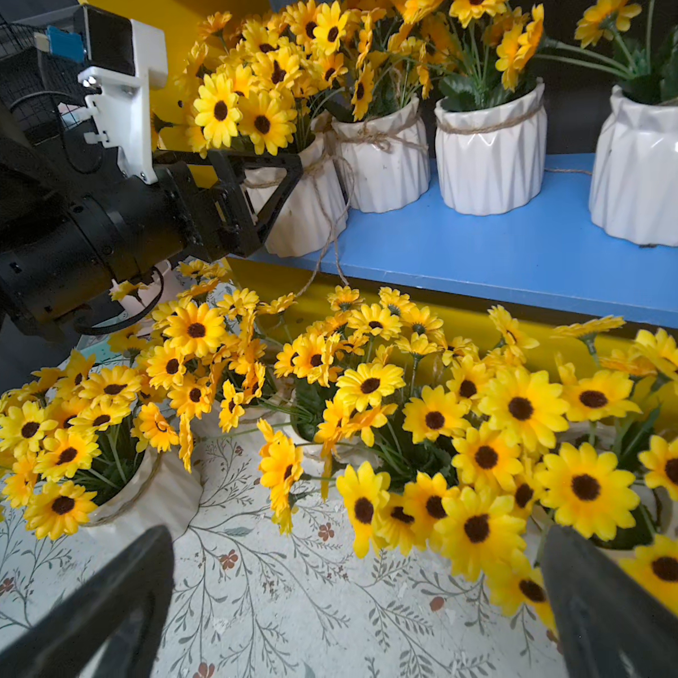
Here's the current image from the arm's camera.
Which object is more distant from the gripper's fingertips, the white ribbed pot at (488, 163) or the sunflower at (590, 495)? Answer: the white ribbed pot
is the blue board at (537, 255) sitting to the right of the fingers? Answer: yes
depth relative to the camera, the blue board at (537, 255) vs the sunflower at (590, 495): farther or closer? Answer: farther
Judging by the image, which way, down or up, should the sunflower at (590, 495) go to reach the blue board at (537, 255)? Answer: up
